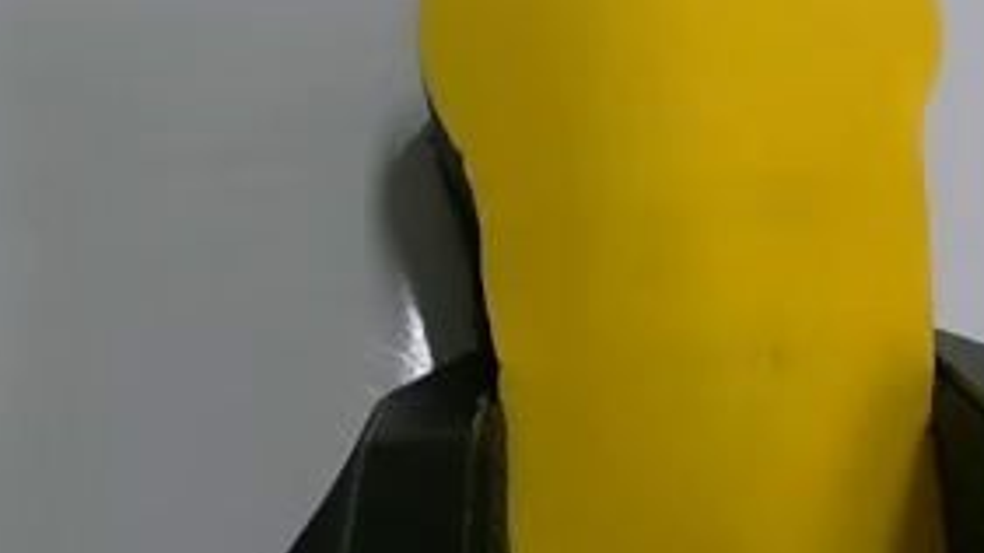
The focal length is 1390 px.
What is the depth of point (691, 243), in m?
0.09
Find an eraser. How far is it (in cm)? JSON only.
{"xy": [705, 379], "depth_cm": 8.8}
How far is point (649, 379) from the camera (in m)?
0.09
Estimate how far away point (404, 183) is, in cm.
11.2
